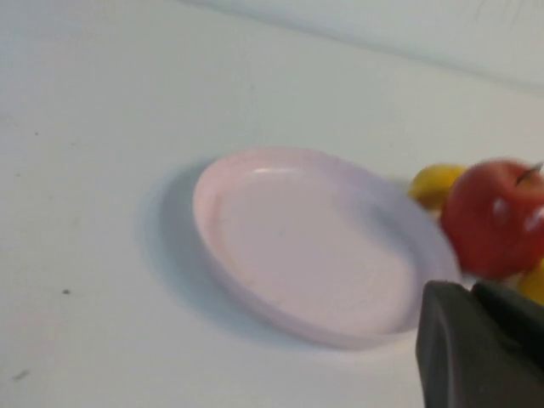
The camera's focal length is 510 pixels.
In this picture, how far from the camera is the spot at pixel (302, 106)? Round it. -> 20 inches.
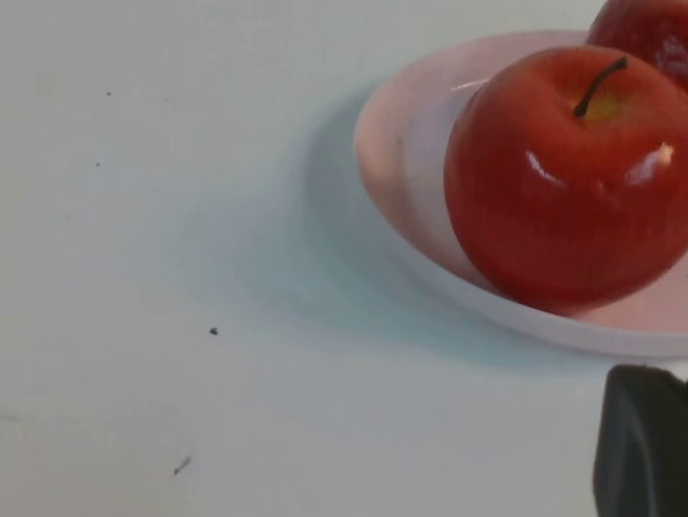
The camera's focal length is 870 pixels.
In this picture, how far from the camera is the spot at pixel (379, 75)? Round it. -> 15 inches.
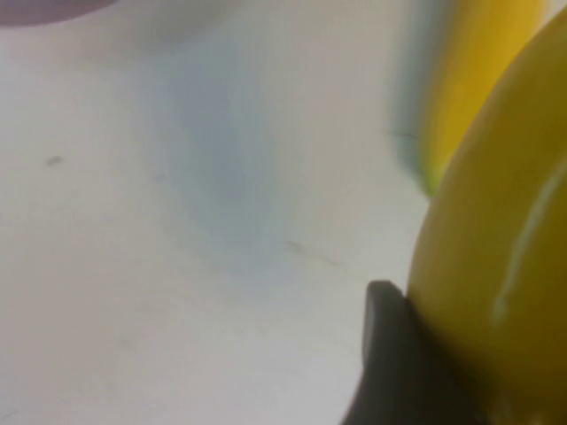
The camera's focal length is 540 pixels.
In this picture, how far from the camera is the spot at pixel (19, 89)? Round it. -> 10 inches.
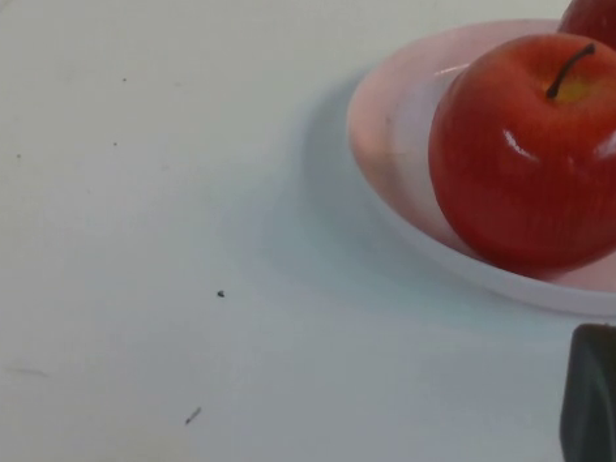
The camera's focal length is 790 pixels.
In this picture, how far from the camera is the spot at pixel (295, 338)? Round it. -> 10 inches.
